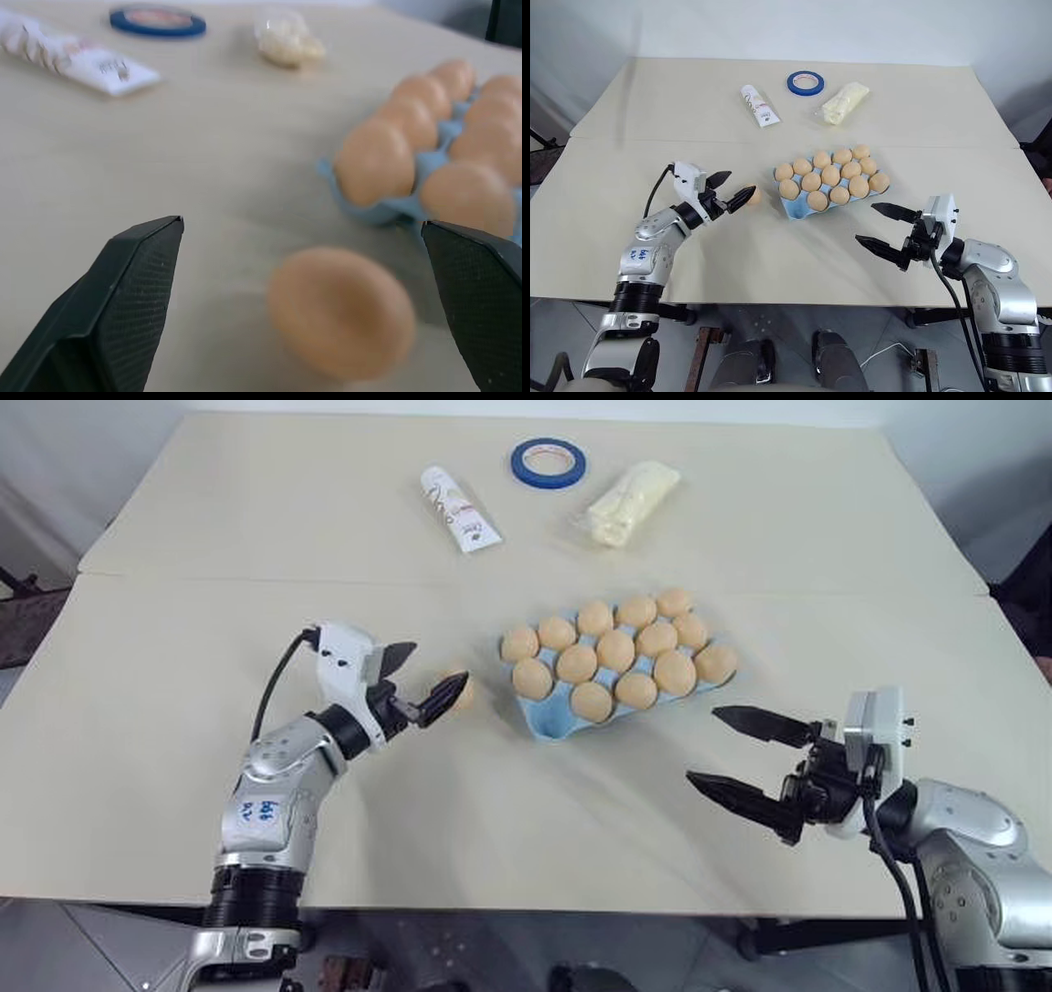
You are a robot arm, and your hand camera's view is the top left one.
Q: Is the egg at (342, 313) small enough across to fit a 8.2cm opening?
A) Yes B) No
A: A) Yes
